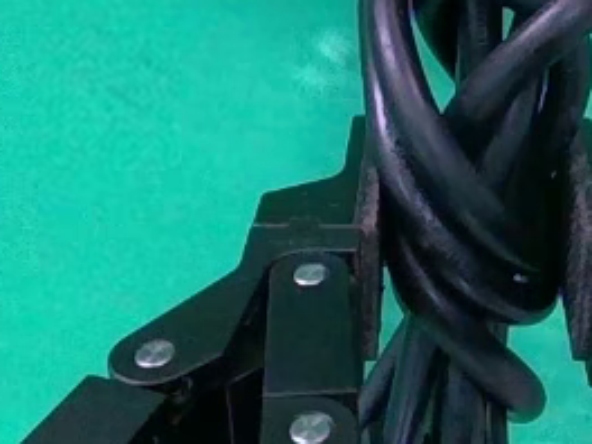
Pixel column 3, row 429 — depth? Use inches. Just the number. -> 10.9
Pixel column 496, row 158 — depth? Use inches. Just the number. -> 5.7
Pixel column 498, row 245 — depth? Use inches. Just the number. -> 5.5
